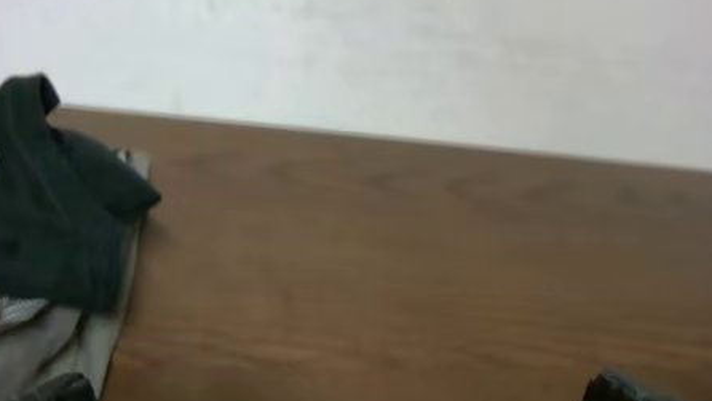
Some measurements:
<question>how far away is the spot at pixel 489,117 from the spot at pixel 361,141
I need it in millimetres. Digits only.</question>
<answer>171</answer>
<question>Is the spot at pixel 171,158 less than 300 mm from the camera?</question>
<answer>no</answer>
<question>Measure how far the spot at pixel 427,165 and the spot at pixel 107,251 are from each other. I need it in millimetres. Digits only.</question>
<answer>407</answer>
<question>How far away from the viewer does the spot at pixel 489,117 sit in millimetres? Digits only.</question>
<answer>677</answer>
